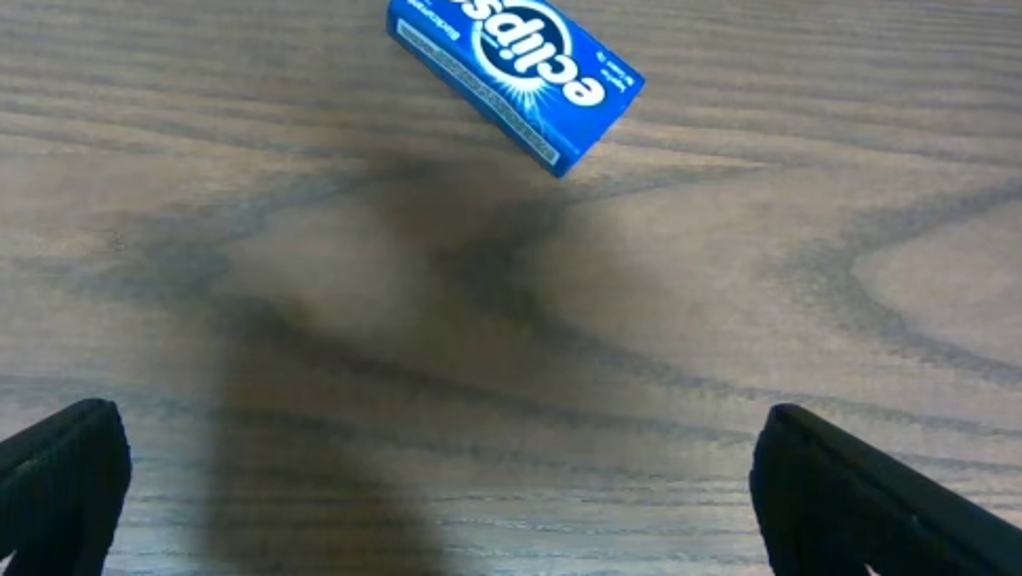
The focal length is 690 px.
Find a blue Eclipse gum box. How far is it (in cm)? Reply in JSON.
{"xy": [548, 83], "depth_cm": 20.6}
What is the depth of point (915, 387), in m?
0.205
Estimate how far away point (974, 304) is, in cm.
21.6
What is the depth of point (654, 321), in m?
0.206
